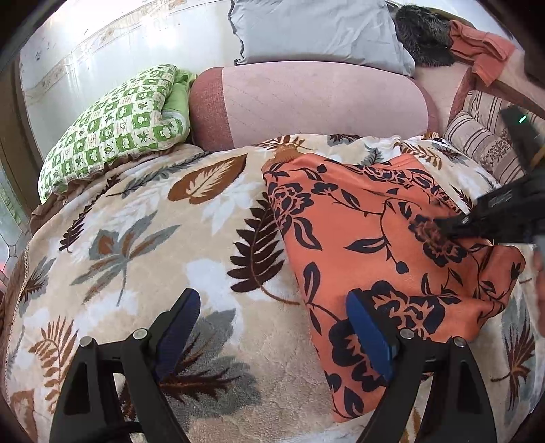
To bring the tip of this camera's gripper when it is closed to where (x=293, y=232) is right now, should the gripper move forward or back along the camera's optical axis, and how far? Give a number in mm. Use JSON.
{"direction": "forward", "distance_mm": 39}

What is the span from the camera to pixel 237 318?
17.1 cm

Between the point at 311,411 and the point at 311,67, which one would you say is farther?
the point at 311,67

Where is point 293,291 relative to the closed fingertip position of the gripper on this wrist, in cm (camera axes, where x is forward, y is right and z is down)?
(5.6, 2.0, 1.8)

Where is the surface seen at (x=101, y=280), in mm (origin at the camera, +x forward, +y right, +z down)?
(196, -216, 60)

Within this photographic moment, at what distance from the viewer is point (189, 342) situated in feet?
0.506

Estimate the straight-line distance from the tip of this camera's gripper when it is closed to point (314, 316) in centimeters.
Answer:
3.4

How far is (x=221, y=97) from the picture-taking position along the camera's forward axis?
40.8 centimetres

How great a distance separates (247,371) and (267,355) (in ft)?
0.070

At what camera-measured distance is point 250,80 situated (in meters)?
0.405

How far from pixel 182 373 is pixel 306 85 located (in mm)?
581

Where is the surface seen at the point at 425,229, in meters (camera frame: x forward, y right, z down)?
(0.160, 0.148, -0.004)

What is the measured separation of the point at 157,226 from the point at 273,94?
390 millimetres

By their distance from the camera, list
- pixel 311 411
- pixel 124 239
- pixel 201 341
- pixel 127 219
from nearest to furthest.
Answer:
1. pixel 311 411
2. pixel 201 341
3. pixel 124 239
4. pixel 127 219

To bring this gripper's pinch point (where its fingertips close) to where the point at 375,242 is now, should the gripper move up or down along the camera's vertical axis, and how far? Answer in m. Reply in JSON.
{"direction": "up", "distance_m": 0.028}

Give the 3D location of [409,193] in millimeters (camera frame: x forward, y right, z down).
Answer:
(202, 161, -48)

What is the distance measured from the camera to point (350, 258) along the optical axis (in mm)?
140

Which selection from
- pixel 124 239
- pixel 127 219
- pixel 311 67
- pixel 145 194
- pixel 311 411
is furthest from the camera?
pixel 311 67

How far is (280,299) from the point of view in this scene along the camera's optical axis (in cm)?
18.2

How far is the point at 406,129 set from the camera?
477 millimetres

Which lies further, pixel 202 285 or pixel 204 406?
pixel 202 285

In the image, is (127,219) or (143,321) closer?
(143,321)

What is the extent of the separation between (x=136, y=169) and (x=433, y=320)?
50.7 cm

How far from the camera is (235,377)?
134 millimetres

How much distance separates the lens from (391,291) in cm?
12.2

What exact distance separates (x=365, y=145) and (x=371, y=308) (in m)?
0.416

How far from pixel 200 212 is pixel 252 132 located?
0.280 metres
